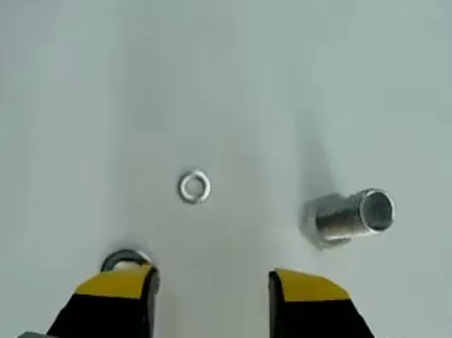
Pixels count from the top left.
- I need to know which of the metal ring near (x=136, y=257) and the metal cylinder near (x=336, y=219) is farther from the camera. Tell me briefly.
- The more distant is the metal ring.
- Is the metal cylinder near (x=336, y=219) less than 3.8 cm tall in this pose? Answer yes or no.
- No
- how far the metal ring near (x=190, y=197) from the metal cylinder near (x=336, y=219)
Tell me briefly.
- 8.2 cm or so.
